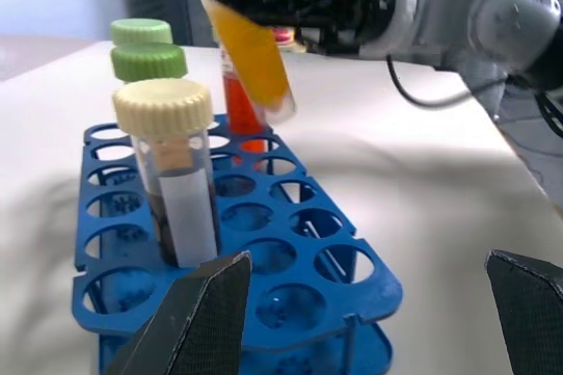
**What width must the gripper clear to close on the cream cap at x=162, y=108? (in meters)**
About 0.033 meters

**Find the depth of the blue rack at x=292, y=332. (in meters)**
About 0.157 meters

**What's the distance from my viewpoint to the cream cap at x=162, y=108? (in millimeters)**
About 142 millimeters

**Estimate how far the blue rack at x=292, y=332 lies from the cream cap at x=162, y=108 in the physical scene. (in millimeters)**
About 94 millimeters

